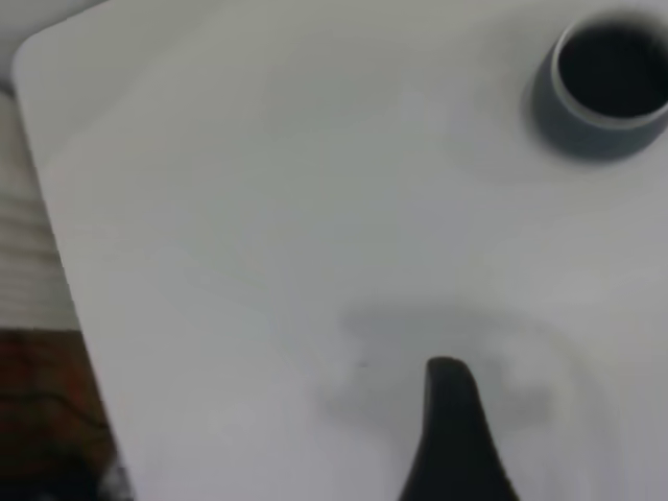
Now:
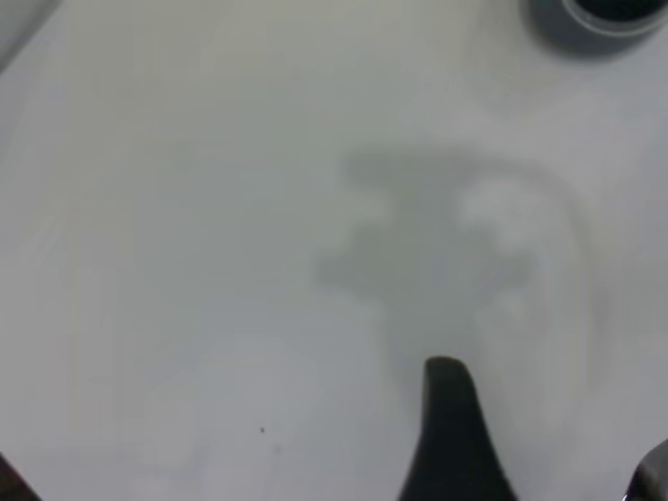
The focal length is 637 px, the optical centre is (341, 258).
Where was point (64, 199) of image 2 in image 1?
[258, 65]
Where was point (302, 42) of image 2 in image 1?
out of view
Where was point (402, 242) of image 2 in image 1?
[592, 218]
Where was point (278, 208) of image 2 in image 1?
[471, 141]
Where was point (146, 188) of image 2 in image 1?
[344, 80]
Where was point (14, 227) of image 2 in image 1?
[198, 74]
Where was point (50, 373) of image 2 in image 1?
[165, 227]
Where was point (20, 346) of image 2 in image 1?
[148, 190]
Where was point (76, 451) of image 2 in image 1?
[153, 316]
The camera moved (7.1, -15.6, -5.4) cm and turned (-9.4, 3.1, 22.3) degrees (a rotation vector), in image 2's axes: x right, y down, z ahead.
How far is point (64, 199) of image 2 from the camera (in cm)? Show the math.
Same point in image 1: (258, 65)
Lens distortion: small
Without the rotation = (258, 65) rotated by (9.4, -3.1, -22.3) degrees = (124, 1)
Disparity in y = 1 - 199 = -198 px
Pixels from centre = 1 - 258 = -257 px
Depth = (focal length × move down - pixels from centre × move ahead) / disparity = (637 × (-15.6) - (-257) × (-5.4)) / (-198) = (-9937.2 - 1387.8) / (-198) = -11325 / (-198) = 57.2 cm
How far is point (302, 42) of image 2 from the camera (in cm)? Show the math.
Same point in image 1: out of view, so can't triangulate
Depth ≈ 51.3 cm
